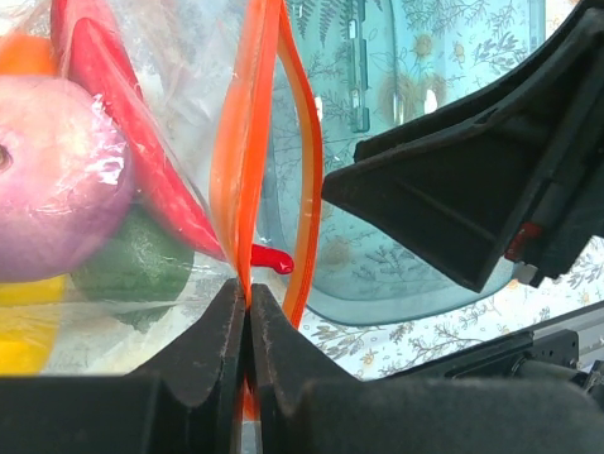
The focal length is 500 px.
48 cm: is pixel x=454, y=154 farther than that from the camera? Write 1 for yes and 0 for no. 0
Looking at this photo, is pixel x=560, y=57 farther from the camera than pixel x=87, y=181? Write 1 for yes and 0 for no. 0
How far do you reckon pixel x=418, y=323 is from pixel x=454, y=154 (cm)? Tell me briefly. Between pixel x=418, y=323 and pixel x=454, y=154, the distance is 29.0 cm.
Estimate the real-world distance between pixel x=153, y=162 and pixel x=428, y=181. Report lengths in cm. Tell me briefly. From pixel x=153, y=162 to pixel x=428, y=181 it is 11.7 cm.
